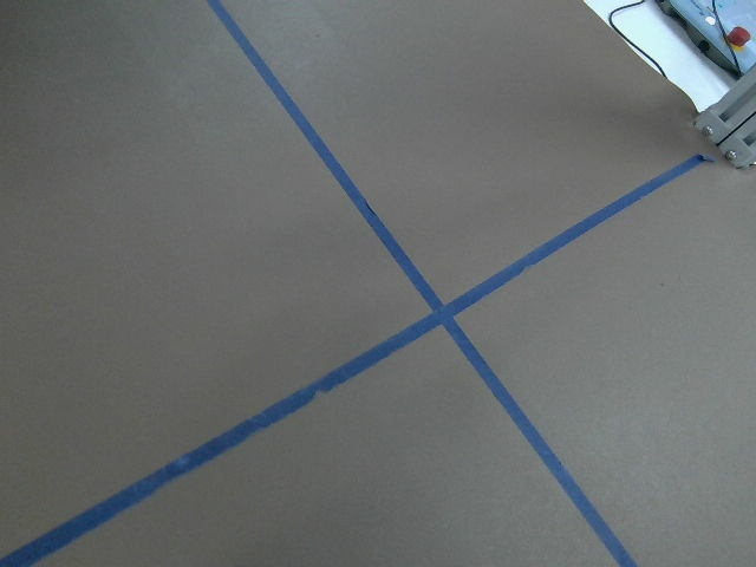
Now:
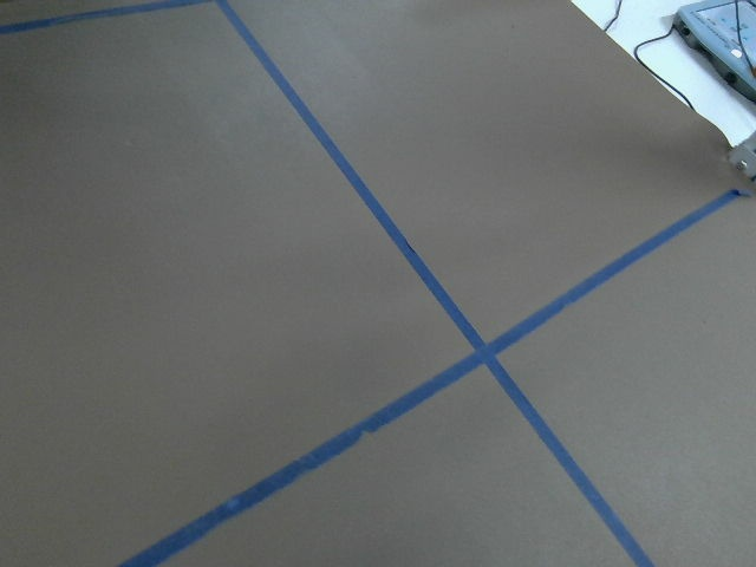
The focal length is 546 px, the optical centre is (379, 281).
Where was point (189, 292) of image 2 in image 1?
[141, 252]
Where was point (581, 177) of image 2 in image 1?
[546, 141]
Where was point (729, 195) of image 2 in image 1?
[693, 160]
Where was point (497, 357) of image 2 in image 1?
[455, 318]
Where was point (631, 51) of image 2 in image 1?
[605, 16]
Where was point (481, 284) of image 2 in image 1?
[441, 246]
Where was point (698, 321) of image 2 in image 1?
[656, 284]
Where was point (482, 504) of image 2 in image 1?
[435, 461]
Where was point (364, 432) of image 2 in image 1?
[318, 392]
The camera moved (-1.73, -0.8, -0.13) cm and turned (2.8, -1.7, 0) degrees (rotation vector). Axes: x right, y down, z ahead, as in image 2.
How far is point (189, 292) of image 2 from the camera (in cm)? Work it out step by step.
Match in image 1: (141, 252)
Lens distortion: small
Corrected for the turn = (141, 252) rotated by (-2.8, 1.7, 0) degrees = (160, 279)
Shift in x = 160 - 189 = -29 px
Pixels from centre = 160 - 379 = -219 px
Depth = (focal length * move right - pixels from centre * move ahead) / shift = (546 * (-1.73) - (-219) * (-0.13)) / (-29) = (-944.58 - 28.47) / (-29) = -973.05 / (-29) = 33.6 cm
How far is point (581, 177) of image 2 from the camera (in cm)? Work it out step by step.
Match in image 1: (546, 141)
Lens distortion: small
Corrected for the turn = (546, 141) rotated by (-2.8, 1.7, 0) degrees = (562, 168)
Shift in x = 562 - 581 = -19 px
Pixels from centre = 562 - 379 = 183 px
Depth = (focal length * move right - pixels from centre * move ahead) / shift = (546 * (-1.73) - 183 * (-0.13)) / (-19) = (-944.58 - (-23.79)) / (-19) = -920.79 / (-19) = 48.5 cm
